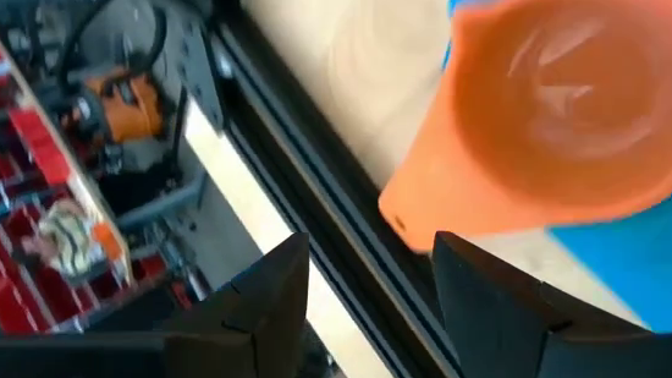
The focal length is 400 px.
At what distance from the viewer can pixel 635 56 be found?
9.7 centimetres

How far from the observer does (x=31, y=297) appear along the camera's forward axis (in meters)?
3.104

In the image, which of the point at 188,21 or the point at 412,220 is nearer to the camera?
the point at 412,220

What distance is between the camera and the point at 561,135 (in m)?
0.117

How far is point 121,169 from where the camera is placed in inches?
111.37

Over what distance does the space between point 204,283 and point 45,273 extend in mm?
1231

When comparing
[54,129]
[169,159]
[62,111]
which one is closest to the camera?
[54,129]

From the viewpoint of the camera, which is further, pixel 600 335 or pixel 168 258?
pixel 168 258

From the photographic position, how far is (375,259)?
20.0 cm

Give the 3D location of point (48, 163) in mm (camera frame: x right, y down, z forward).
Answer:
(-1643, -147, 2258)

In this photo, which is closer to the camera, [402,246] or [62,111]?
[402,246]

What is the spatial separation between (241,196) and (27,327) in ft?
12.131

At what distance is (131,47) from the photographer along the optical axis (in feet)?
8.193

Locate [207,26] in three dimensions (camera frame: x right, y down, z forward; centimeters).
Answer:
(-6.8, -8.5, 20.6)

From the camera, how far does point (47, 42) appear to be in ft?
9.122

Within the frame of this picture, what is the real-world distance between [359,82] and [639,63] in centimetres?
10.4

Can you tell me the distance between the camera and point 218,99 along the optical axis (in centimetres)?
23.1

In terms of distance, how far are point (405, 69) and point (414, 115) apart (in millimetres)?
19

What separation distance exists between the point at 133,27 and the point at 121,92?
392 millimetres

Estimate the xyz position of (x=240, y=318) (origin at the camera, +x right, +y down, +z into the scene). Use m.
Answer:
(-0.015, 0.020, 0.061)

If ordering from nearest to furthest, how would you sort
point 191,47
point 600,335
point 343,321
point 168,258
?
point 600,335 < point 191,47 < point 343,321 < point 168,258

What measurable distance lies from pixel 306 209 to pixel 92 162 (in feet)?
9.950

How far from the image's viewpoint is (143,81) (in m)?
2.416
